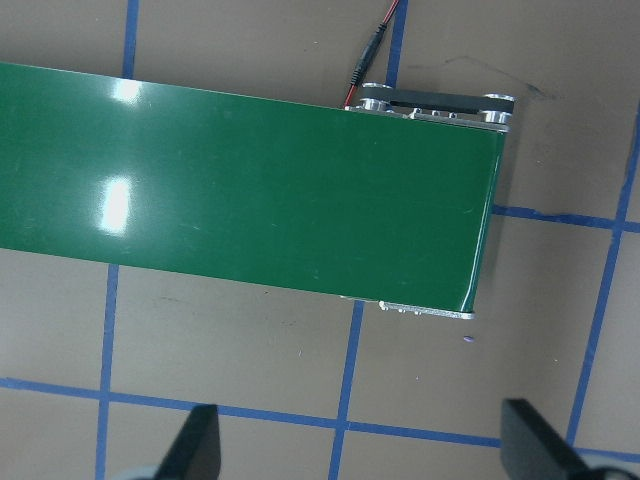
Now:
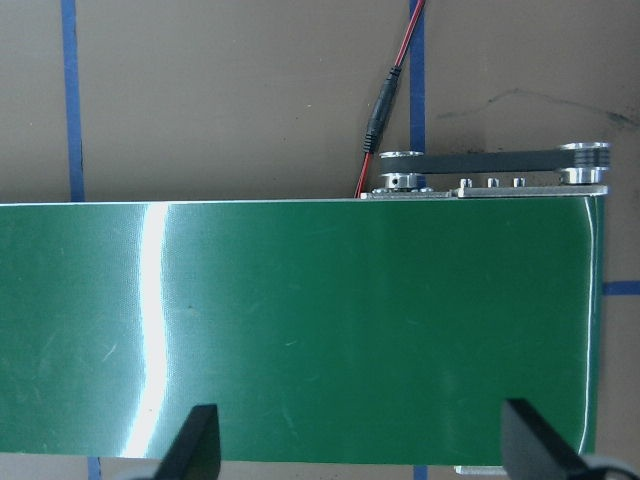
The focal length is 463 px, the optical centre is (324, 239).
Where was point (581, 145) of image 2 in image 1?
[497, 96]
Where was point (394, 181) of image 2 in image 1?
[369, 104]
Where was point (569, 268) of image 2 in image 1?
[475, 178]
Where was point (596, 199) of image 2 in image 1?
[500, 134]
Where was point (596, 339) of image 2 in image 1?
[486, 229]
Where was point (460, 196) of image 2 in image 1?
[411, 118]
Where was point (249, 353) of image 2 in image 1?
[251, 207]
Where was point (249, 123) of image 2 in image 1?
[268, 48]
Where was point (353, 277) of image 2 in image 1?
[331, 164]
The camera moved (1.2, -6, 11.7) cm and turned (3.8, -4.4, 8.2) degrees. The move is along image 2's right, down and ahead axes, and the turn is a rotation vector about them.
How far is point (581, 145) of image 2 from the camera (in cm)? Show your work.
Same point in image 1: (497, 96)
Lens distortion: small
With the camera's turn undone = (497, 96) rotated by (-3.8, 4.4, -8.2) degrees = (514, 99)
Shift in x = 514 - 581 = -67 px
Pixels from centre = 514 - 324 = 190 px
Depth = (focal length · move right - pixels from centre · move ahead) / shift = (463 · 1.2 - 190 · 11.7) / (-67) = (555.6 - 2223) / (-67) = -1667.4 / (-67) = 24.9 cm
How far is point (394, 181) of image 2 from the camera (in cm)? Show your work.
Same point in image 1: (369, 104)
Lens distortion: small
With the camera's turn undone = (369, 104) rotated by (-3.8, 4.4, -8.2) degrees = (387, 128)
Shift in y = 128 - 181 = -53 px
Pixels from centre = 128 - 239 = -111 px
Depth = (focal length · move down - pixels from centre · move ahead) / shift = (463 · (-6) - (-111) · 11.7) / (-53) = (-2778 - (-1298.7)) / (-53) = -1479.3 / (-53) = 27.9 cm
